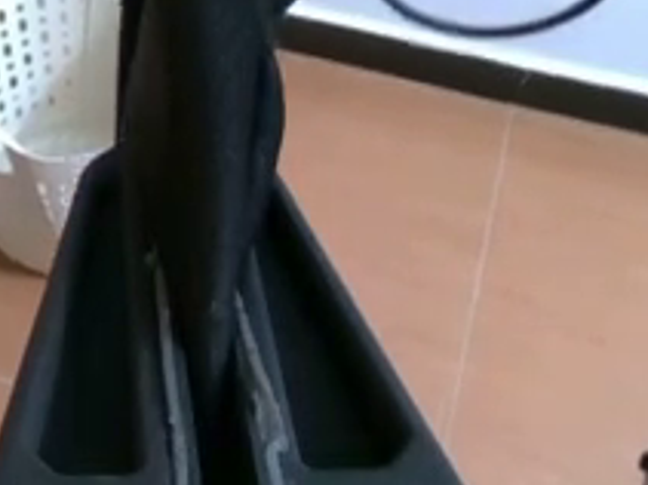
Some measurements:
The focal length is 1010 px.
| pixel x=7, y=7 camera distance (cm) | 147 |
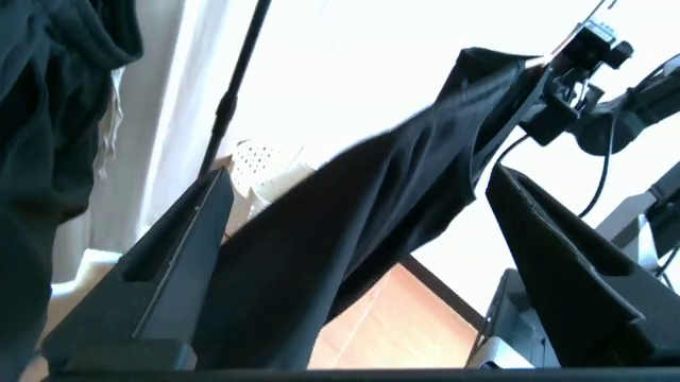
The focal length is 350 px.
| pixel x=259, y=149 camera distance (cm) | 148 |
